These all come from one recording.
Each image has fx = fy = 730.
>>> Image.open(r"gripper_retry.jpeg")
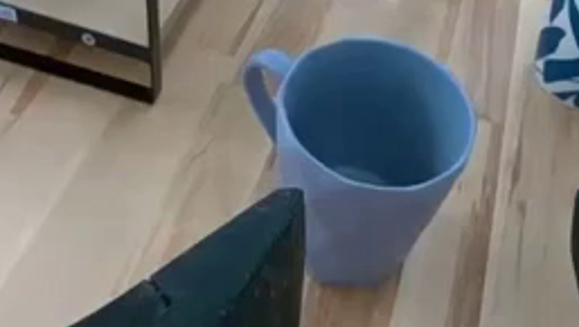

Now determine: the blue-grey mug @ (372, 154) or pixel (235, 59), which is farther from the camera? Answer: Pixel (235, 59).
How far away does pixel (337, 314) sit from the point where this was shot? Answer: 365 mm.
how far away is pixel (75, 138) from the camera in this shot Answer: 414 mm.
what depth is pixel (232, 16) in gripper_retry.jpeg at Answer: 487 mm.
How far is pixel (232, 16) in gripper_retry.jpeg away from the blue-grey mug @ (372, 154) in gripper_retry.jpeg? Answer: 156 mm.
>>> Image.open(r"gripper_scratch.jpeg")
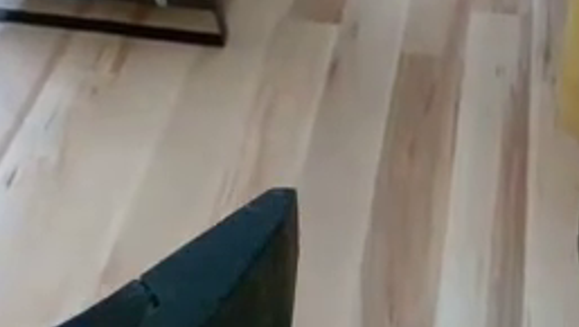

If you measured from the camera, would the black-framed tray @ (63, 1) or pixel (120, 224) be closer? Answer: Pixel (120, 224).
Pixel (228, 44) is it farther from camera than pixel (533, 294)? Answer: Yes.
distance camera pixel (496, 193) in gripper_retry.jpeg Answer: 420 mm.
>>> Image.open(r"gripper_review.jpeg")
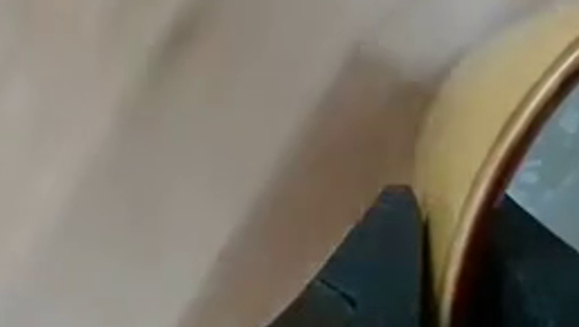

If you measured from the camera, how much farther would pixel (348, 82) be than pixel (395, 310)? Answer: 130 mm.
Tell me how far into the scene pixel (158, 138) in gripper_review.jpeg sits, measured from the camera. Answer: 200 mm.
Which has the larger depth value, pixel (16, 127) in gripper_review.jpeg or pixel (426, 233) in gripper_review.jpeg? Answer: Pixel (16, 127) in gripper_review.jpeg.
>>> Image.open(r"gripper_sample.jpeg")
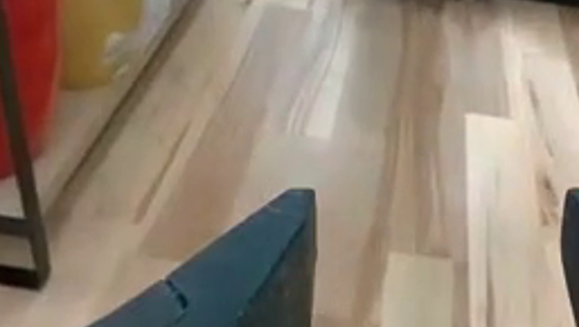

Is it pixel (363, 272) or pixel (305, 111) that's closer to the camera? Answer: Pixel (363, 272).
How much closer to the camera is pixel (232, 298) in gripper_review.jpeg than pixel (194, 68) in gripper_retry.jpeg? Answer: 252 mm.
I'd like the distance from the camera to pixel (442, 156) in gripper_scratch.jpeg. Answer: 431 mm.
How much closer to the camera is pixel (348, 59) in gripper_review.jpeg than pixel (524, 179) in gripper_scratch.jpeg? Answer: 217 mm.
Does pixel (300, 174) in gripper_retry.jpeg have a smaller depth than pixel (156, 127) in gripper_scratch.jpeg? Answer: Yes.
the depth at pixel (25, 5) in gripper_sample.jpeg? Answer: 302 mm.
